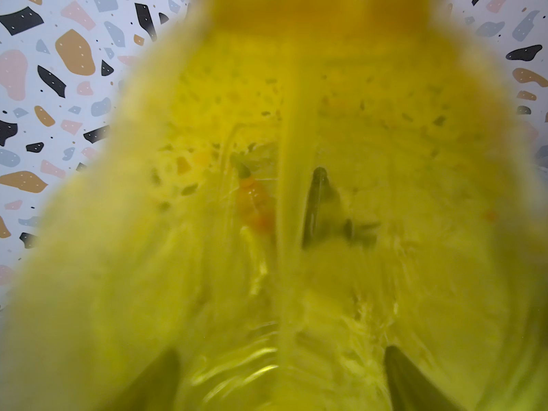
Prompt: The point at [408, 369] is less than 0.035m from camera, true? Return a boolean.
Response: False

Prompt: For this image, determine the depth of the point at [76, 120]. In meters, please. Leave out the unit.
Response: 0.470

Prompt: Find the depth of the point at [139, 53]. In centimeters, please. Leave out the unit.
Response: 49.1

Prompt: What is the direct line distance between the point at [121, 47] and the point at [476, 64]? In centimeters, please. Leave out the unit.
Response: 69.6

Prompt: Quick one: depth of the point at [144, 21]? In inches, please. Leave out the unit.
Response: 18.8

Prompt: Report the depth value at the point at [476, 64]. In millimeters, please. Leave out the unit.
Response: 444

